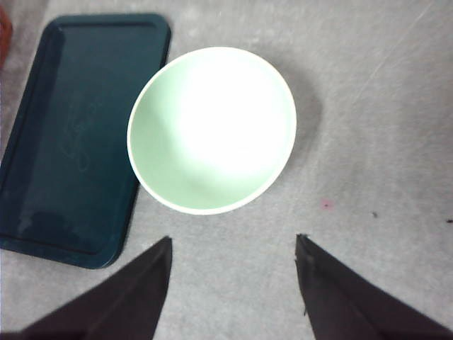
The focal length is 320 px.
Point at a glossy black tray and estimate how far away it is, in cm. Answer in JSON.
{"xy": [73, 134], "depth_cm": 33.5}
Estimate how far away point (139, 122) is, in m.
0.27
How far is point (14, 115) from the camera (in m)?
0.36
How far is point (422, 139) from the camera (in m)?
0.26
